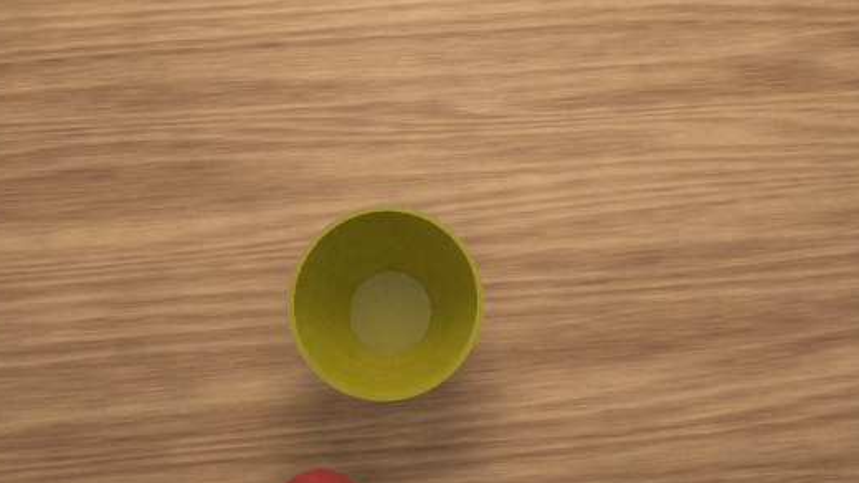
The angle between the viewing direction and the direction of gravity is 13°.
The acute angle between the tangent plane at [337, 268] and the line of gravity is 31°.
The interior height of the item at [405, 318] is 2.1 inches.
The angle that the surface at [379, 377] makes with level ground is 61°.
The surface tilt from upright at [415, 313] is 90°.
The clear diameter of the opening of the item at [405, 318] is 4.2 inches.
